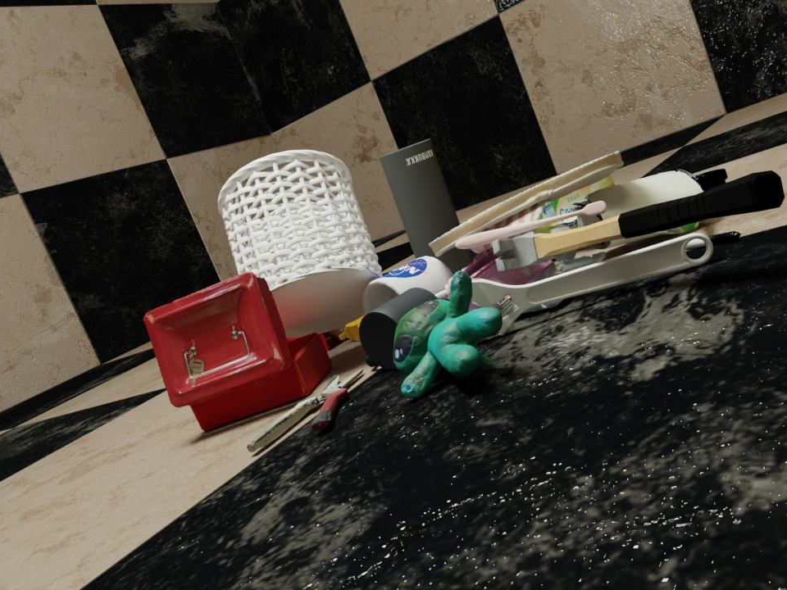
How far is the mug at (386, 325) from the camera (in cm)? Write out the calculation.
Endpoints: (417, 287), (371, 366)
Physical size: about 10.5 cm
Apparent size = sqrt((417 - 371)^2 + (366 - 287)^2) = 91 px
Focal length: about 750 px
Depth = focal length * physical size / apparent size = 750 * 10.5 / 91 = 86.5 cm
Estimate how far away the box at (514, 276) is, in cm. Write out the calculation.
Endpoints: (445, 284), (603, 253)
Physical size: about 19.8 cm
Apparent size = sqrt((603 - 445)^2 + (284 - 253)^2) = 161 px
Depth = focal length * physical size / apparent size = 750 * 19.8 / 161 = 92.2 cm
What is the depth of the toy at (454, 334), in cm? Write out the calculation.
Endpoints: (402, 393), (501, 311)
Physical size: about 12.3 cm
Apparent size = sqrt((501 - 402)^2 + (393 - 311)^2) = 129 px
Depth = focal length * physical size / apparent size = 750 * 12.3 / 129 = 71.5 cm
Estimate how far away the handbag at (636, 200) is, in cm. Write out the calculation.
Endpoints: (601, 216), (703, 191)
Physical size: about 13.3 cm
Apparent size = sqrt((703 - 601)^2 + (216 - 191)^2) = 105 px
Depth = focal length * physical size / apparent size = 750 * 13.3 / 105 = 95.0 cm
